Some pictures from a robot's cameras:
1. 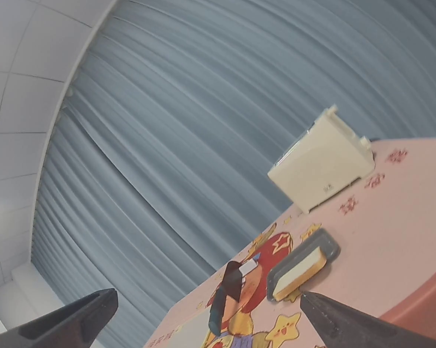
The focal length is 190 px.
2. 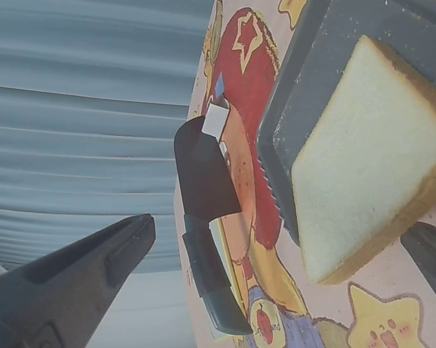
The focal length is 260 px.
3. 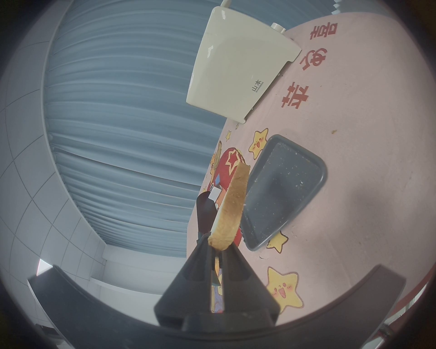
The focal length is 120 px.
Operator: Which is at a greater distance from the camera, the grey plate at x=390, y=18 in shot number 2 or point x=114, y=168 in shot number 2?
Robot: point x=114, y=168 in shot number 2
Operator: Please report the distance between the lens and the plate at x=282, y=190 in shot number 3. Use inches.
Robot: 5.4
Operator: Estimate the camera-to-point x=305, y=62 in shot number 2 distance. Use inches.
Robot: 6.0
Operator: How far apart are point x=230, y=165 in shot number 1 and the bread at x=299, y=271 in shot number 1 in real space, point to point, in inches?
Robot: 37.5
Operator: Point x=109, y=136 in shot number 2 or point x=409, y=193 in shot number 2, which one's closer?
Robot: point x=409, y=193 in shot number 2
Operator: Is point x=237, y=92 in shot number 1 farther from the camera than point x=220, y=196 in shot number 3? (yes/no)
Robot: Yes
